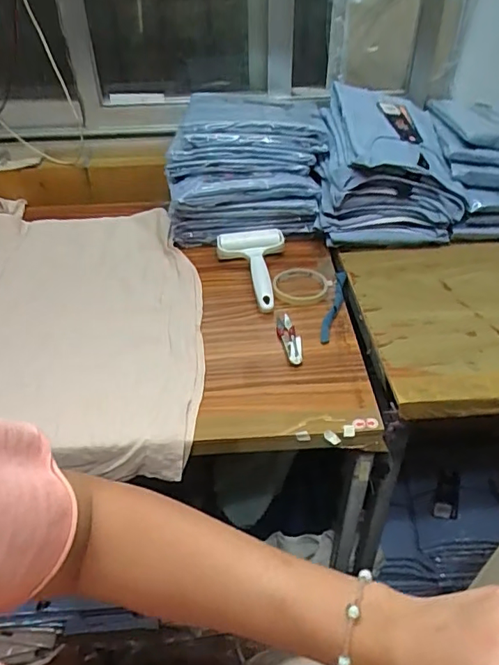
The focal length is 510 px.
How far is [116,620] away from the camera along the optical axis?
46.32 inches

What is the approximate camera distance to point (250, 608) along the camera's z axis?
295 millimetres

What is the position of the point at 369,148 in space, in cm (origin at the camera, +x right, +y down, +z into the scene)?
(19.8, -30.2, 84.5)

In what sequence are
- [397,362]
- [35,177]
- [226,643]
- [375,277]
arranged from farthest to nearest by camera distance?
[226,643], [35,177], [375,277], [397,362]

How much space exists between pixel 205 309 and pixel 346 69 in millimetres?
610

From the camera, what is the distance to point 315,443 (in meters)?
0.621

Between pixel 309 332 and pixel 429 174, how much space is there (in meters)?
0.358

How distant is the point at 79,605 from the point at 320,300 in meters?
0.917

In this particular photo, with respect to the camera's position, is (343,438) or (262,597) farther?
(343,438)

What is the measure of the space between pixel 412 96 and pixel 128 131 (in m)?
0.597

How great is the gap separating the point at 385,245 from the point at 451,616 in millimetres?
718

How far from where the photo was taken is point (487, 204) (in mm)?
898

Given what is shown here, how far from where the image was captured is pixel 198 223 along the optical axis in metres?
0.896

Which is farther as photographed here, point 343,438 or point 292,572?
point 343,438

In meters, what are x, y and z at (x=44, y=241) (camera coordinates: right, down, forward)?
(-0.389, -0.173, 0.976)

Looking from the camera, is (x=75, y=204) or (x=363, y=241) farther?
(x=75, y=204)

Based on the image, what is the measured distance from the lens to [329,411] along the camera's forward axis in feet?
2.082

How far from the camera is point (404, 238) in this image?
35.26 inches

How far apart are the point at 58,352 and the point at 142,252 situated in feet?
0.811

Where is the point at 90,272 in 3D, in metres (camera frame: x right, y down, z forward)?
(-0.289, -0.108, 0.930)

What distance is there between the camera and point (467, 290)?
80.4 cm

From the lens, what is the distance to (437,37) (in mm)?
1034

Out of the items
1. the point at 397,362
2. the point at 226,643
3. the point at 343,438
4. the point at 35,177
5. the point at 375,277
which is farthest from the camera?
the point at 226,643
